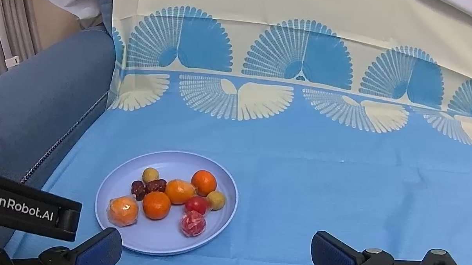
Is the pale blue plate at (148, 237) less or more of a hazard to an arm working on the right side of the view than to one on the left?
Less.
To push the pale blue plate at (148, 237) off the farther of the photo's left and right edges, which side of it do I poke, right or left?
Left.
